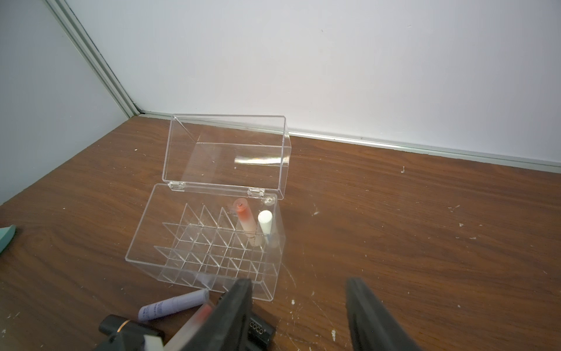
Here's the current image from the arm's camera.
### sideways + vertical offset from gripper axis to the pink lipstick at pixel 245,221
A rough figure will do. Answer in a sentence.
In the gripper's frame, pointing the fingers straight at the pink lipstick at pixel 245,221 calls for a shift of 6 cm left and 9 cm down.

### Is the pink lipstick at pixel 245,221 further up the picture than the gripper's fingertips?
Yes.

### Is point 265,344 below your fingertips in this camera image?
Yes.

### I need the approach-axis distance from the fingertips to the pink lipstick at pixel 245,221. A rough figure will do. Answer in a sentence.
In the pointing direction, the distance still to close between the jaws and the pink lipstick at pixel 245,221 is 16 cm.

